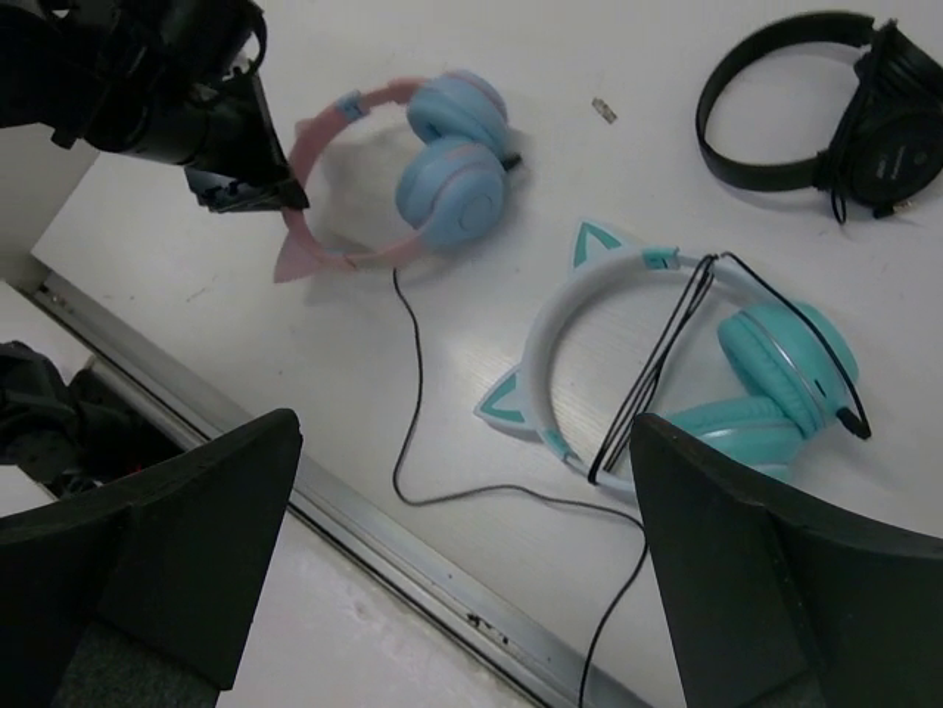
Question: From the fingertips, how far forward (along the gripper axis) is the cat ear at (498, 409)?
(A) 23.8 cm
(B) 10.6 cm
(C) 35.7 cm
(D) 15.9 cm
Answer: (D) 15.9 cm

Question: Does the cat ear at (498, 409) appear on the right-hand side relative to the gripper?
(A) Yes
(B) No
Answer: (A) Yes

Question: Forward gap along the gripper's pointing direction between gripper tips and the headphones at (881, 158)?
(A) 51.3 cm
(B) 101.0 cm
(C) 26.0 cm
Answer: (C) 26.0 cm

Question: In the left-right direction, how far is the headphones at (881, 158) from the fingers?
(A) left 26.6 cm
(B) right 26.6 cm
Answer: (B) right 26.6 cm

